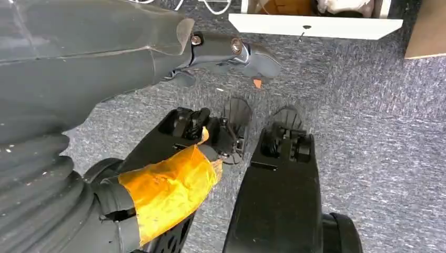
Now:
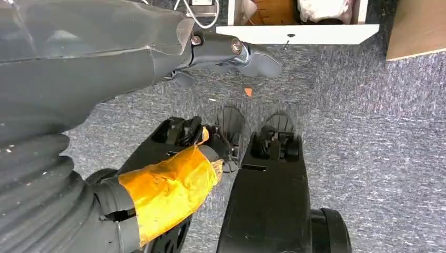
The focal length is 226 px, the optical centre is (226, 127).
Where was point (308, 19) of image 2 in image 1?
[326, 10]
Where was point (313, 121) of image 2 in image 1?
[322, 117]
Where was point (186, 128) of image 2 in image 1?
[194, 120]
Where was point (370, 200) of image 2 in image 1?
[374, 201]
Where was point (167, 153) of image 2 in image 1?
[174, 146]
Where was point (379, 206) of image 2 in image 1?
[382, 207]
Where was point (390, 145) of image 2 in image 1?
[400, 147]
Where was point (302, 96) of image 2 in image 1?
[312, 91]
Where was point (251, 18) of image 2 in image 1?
[265, 5]
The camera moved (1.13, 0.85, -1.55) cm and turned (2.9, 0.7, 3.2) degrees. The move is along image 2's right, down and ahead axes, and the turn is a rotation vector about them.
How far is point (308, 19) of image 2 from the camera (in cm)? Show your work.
In image 1: (326, 10)
Lens distortion: small
Corrected for the turn = (326, 10) rotated by (-2.9, -0.7, -3.2) degrees = (314, 20)
Shift in x = 314 - 308 = 6 px, too small to triangulate
Estimated depth ≈ 61.1 cm
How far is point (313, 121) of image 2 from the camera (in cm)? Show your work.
In image 1: (322, 117)
Lens distortion: small
Corrected for the turn = (322, 117) rotated by (-2.9, -0.7, -3.2) degrees = (318, 123)
Shift in x = 318 - 313 = 5 px, too small to triangulate
Estimated depth ≈ 75.3 cm
